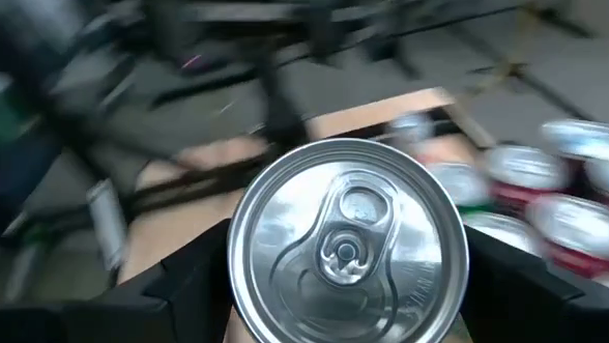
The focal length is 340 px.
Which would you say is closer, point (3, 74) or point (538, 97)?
point (3, 74)

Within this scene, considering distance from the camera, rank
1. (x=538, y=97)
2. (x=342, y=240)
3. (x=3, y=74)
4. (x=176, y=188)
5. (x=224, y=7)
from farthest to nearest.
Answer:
1. (x=538, y=97)
2. (x=176, y=188)
3. (x=3, y=74)
4. (x=224, y=7)
5. (x=342, y=240)

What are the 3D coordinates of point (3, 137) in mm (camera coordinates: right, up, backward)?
(-1498, 170, -1707)

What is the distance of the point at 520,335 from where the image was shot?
68 mm

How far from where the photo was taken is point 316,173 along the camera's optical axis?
8.7cm

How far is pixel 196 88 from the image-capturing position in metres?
0.993

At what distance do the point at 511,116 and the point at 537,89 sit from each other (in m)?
0.356

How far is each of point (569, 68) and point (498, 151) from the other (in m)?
2.591

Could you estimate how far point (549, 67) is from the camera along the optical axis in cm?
225.4

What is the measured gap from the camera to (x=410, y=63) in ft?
8.551

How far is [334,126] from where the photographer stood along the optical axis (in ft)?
2.706

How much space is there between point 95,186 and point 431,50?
2.721m

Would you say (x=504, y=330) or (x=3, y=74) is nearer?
(x=504, y=330)

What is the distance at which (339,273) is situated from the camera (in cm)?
8.2

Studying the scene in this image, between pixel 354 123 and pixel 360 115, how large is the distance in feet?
0.110

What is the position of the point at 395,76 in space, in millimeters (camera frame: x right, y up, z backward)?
(687, 720, -2517)

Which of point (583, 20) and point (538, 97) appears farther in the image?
point (583, 20)

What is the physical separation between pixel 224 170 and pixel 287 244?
70.1 centimetres

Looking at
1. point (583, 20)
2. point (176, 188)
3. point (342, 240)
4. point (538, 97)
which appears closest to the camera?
point (342, 240)

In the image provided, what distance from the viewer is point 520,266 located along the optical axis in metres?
0.071

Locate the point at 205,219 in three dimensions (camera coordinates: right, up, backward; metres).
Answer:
(-0.199, -0.096, -0.684)

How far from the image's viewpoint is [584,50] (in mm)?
2330

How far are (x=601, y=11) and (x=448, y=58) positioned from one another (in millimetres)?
1355
